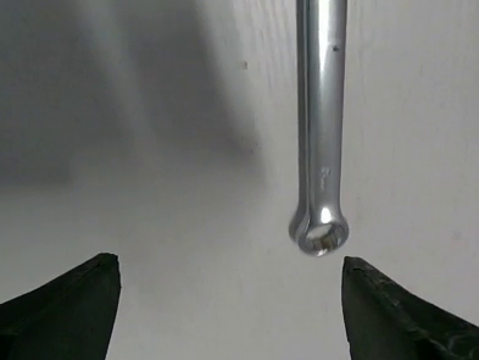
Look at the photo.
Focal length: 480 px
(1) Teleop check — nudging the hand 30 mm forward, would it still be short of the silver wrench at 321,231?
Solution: Yes
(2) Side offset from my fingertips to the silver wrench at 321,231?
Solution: 39 mm right
